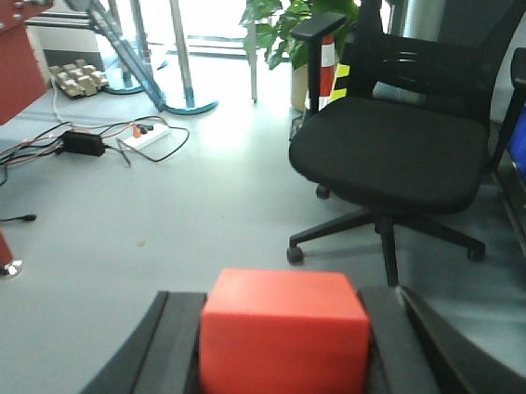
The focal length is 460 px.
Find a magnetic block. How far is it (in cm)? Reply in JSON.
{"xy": [286, 333], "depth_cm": 8.6}
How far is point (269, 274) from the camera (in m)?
0.10
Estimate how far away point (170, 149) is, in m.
2.05
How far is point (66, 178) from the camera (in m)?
1.89
